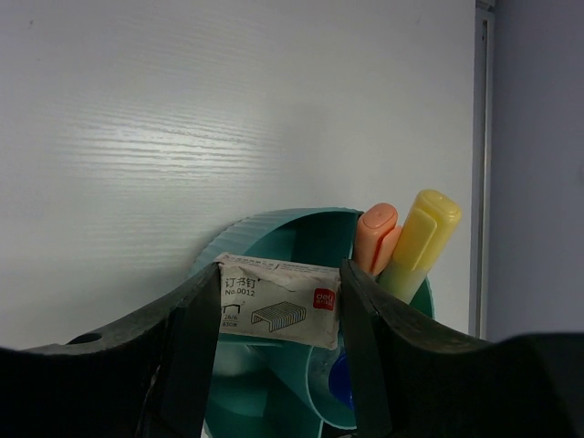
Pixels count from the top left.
Distance from camera: which is greater, the point at (255, 183) or the point at (427, 146)?
[A] the point at (427, 146) [B] the point at (255, 183)
[A]
The point at (168, 247) or the point at (246, 325): which one is farther away from the camera?
[A] the point at (168, 247) [B] the point at (246, 325)
[A]
I'd like the distance from the camera to the point at (239, 237).
[A] 198 mm [B] 309 mm [C] 128 mm
[A]
Looking at this photo, is the point at (245, 391) or the point at (438, 88) farther from where the picture was taken?
[A] the point at (245, 391) [B] the point at (438, 88)
[B]
